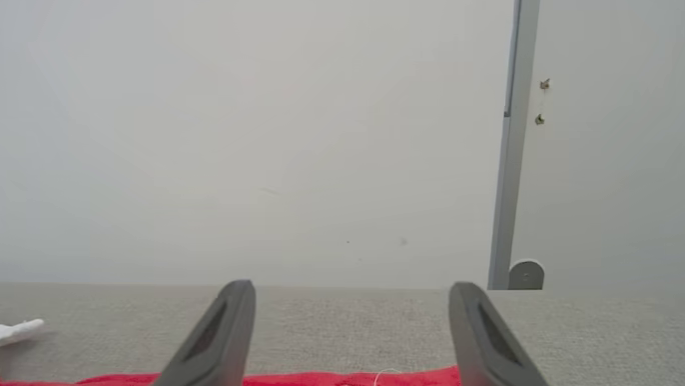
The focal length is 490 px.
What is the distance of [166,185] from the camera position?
1.888 feet

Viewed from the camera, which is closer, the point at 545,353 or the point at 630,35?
the point at 545,353

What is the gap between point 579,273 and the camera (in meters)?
0.65

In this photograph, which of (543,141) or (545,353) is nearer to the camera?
(545,353)

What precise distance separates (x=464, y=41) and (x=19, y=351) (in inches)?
17.75

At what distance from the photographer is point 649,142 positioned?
0.57 m

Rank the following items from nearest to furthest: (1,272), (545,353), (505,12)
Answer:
(545,353)
(505,12)
(1,272)

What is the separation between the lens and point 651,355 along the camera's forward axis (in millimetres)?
303

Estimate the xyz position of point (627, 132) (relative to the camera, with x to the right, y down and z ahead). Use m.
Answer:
(0.329, -0.070, 0.565)

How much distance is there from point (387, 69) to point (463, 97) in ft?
0.27

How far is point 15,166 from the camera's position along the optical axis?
58.4cm

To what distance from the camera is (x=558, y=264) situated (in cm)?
64.7

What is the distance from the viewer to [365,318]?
1.150 ft

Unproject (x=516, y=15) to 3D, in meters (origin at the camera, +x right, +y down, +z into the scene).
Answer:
(0.168, -0.170, 0.476)

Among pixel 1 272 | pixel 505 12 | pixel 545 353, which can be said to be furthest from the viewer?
pixel 1 272

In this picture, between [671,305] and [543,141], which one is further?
[543,141]

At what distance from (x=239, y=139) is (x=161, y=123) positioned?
0.289 feet

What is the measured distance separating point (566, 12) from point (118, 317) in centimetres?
51.2

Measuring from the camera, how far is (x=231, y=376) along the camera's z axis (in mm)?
86

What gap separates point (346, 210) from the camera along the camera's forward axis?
567 millimetres

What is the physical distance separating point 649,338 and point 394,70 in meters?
0.32

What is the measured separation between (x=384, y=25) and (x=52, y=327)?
0.39 m

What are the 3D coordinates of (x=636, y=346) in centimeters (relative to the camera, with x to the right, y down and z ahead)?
(19.1, 10.0, 31.3)
